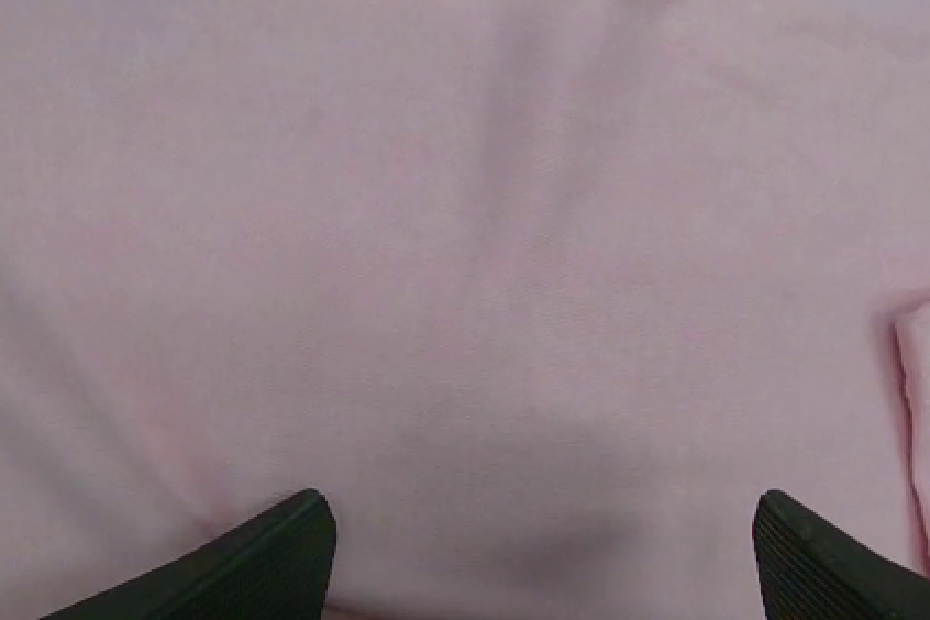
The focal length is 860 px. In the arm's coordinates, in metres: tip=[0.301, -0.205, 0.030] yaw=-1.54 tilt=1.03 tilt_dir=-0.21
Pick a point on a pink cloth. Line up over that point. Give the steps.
Pink cloth: at (502, 207)
Where the gripper would land: (508, 513)
Gap right in the picture ≈ -0.002 m
Gap up in the picture ≈ 0.060 m
Picture right, in the arm's axes = (cos(yaw), sin(yaw)) = (cos(-1.54), sin(-1.54)) = (0.031, -1.000)
Picture up, in the arm's axes = (-sin(yaw), cos(yaw)) = (1.000, 0.031)
Move = gap right × picture right + gap up × picture up = -0.002 × (0.031, -1.000) + 0.060 × (1.000, 0.031) = (0.060, 0.004) m
Target = tip + move = (0.301, -0.205) + (0.060, 0.004) = (0.361, -0.201) m
Distance to move = √(0.060² + 0.004²) = 0.060 m
Already lined up (within 0.02 m)? 0.060 ≥ 0.02, so no
